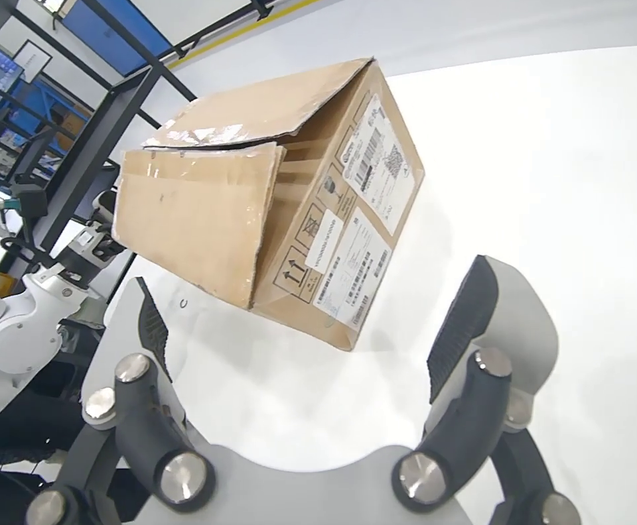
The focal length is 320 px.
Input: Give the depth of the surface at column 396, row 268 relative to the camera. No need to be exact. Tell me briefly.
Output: The z-distance from the camera to the surface at column 396, row 268 is 36 centimetres.
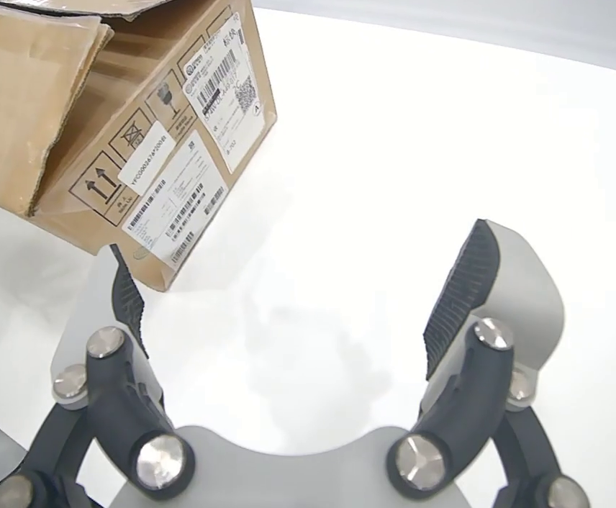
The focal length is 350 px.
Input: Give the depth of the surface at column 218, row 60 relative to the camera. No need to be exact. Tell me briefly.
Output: The z-distance from the camera to the surface at column 218, row 60 is 26 centimetres.
